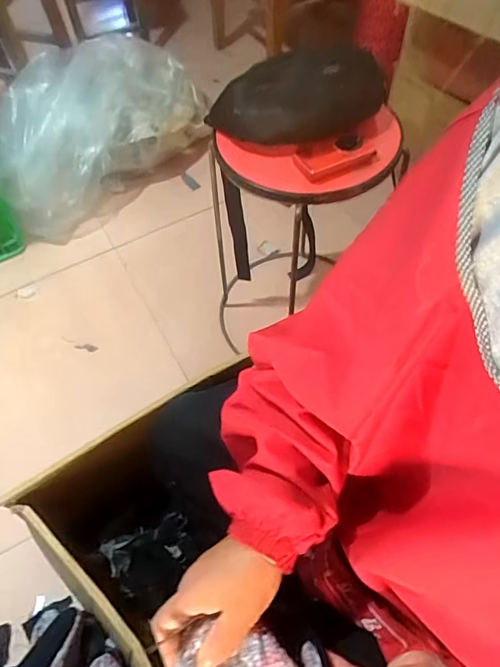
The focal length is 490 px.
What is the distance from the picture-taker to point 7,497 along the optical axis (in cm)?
64.9

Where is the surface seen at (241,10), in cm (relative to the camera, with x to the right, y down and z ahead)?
(-3.5, -137.1, 206.8)

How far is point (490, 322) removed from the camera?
0.28m

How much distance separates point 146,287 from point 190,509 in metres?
0.79

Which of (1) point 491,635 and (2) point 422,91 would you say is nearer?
(1) point 491,635

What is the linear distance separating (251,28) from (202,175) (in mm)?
1162

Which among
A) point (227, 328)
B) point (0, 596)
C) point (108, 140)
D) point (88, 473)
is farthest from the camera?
point (108, 140)

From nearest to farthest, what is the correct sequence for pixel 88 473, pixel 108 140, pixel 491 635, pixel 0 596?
pixel 491 635 → pixel 88 473 → pixel 0 596 → pixel 108 140

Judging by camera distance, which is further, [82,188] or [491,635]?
[82,188]

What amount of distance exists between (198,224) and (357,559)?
1.11 meters

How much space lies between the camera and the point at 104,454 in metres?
0.68

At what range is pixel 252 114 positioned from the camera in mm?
720

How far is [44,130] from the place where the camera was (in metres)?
1.20

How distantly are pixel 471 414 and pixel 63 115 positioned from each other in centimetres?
124.5

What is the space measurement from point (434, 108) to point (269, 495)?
1.22 metres

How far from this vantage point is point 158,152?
1.41 meters

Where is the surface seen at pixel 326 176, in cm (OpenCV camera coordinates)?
(11.0, -22.4, 69.6)

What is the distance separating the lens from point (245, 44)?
6.927ft

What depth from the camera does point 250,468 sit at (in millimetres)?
427

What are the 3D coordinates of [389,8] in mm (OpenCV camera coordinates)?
(421, -978, 1465)

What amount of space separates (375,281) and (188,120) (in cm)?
128.9

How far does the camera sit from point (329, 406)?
0.36 metres

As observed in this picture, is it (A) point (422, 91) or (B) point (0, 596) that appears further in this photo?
(A) point (422, 91)
